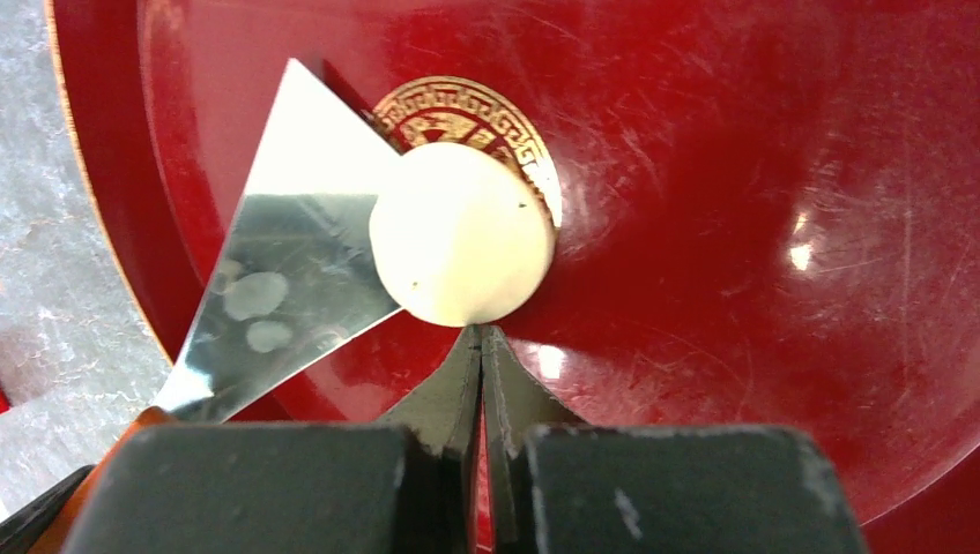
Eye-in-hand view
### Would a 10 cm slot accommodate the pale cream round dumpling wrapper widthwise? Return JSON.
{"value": true}

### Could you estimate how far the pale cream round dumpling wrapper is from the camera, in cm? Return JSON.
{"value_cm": 13.7}

